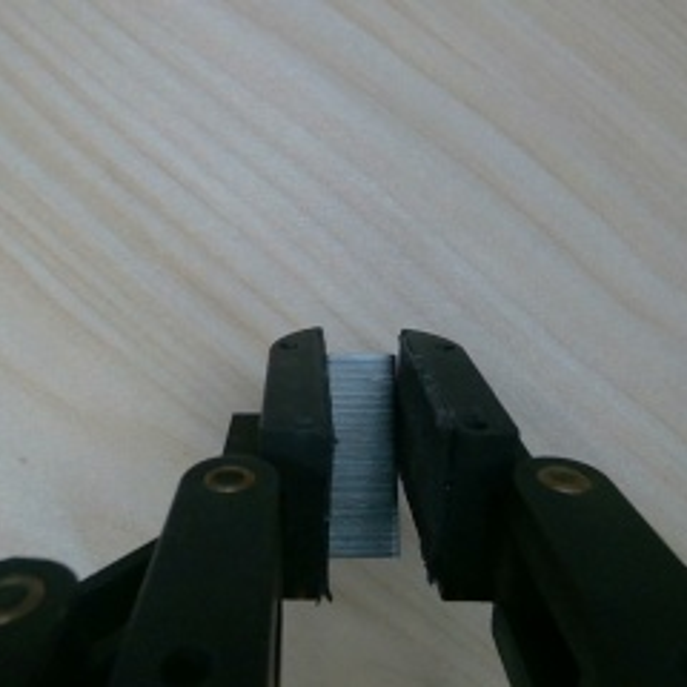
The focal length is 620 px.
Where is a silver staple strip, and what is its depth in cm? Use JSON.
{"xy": [362, 370], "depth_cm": 9.8}
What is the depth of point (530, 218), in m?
0.141
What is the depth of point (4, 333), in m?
0.132
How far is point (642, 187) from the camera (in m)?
0.143
